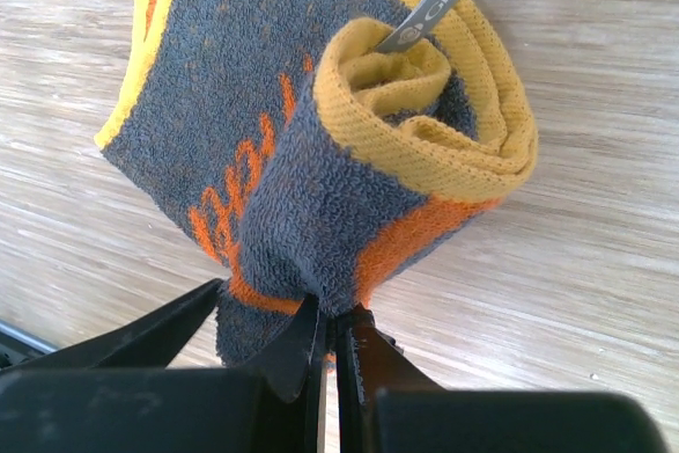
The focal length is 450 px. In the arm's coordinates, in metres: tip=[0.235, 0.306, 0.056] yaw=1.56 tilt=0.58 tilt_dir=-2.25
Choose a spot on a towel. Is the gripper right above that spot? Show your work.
Towel: at (318, 160)
Going straight down, the gripper lands at: (383, 244)
Gap right in the picture ≈ 0.005 m, after correcting for the viewing angle (in raw pixels, the point is left of the landing spot)
Gap up in the picture ≈ 0.054 m
Picture right, in the arm's axes = (cos(yaw), sin(yaw)) = (cos(1.56), sin(1.56)) = (0.011, 1.000)
Picture up, in the arm's axes = (-sin(yaw), cos(yaw)) = (-1.000, 0.011)
Move = gap right · picture right + gap up · picture up = 0.005 · (0.011, 1.000) + 0.054 · (-1.000, 0.011) = (-0.054, 0.006) m
New position = tip + move = (0.235, 0.306) + (-0.054, 0.006) = (0.181, 0.312) m
Length of the move = √((-0.054)² + 0.006²) = 0.054 m
Lined up (within 0.02 m)? 0.054 ≥ 0.02, so no
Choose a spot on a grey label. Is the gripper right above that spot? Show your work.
Grey label: at (428, 17)
Going straight down, the gripper lands at: (383, 244)
Gap right in the picture ≈ 0.016 m
Gap up in the picture ≈ 0.083 m
Picture right, in the arm's axes = (cos(yaw), sin(yaw)) = (cos(1.56), sin(1.56)) = (0.011, 1.000)
Picture up, in the arm's axes = (-sin(yaw), cos(yaw)) = (-1.000, 0.011)
Move = gap right · picture right + gap up · picture up = 0.016 · (0.011, 1.000) + 0.083 · (-1.000, 0.011) = (-0.083, 0.017) m
New position = tip + move = (0.235, 0.306) + (-0.083, 0.017) = (0.152, 0.323) m
Length of the move = √((-0.083)² + 0.017²) = 0.085 m
Lined up (within 0.02 m)? 0.085 ≥ 0.02, so no
